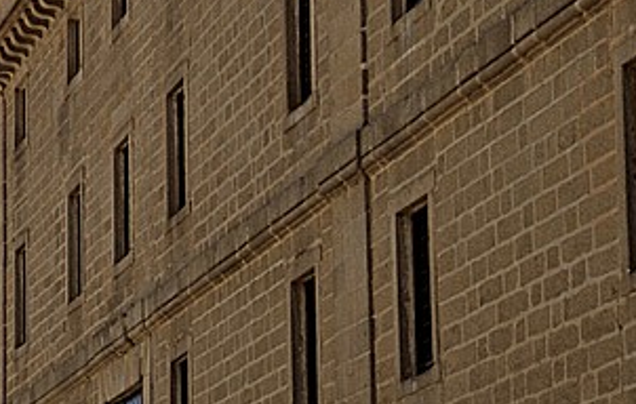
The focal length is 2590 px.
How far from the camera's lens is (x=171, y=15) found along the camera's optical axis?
30269 mm

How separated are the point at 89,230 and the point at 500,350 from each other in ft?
45.4

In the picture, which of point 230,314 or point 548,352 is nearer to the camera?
point 548,352

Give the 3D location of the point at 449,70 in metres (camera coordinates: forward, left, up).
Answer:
(21.17, -1.07, 1.07)

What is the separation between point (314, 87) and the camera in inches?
977

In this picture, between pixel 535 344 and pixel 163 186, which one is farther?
pixel 163 186

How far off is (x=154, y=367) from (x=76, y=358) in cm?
358

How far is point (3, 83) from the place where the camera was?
3946cm

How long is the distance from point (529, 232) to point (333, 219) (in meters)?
4.55

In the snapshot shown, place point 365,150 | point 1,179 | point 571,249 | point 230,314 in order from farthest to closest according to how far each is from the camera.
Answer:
1. point 1,179
2. point 230,314
3. point 365,150
4. point 571,249

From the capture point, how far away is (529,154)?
65.0 feet

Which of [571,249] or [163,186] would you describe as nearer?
[571,249]

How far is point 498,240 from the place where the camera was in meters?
20.3

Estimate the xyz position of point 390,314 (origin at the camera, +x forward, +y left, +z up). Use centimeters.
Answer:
(2256, -63, -98)

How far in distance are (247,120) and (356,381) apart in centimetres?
470

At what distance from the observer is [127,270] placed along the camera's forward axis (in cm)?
3141

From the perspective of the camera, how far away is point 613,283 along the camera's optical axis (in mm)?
18249

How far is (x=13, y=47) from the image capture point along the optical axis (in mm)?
38140

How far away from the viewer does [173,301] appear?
29.0m

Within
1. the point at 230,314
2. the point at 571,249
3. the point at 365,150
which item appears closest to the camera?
the point at 571,249

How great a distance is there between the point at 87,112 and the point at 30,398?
14.6 feet

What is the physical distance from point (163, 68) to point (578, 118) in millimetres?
12115

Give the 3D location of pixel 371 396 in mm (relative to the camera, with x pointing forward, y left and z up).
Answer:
(22784, -473, -1713)
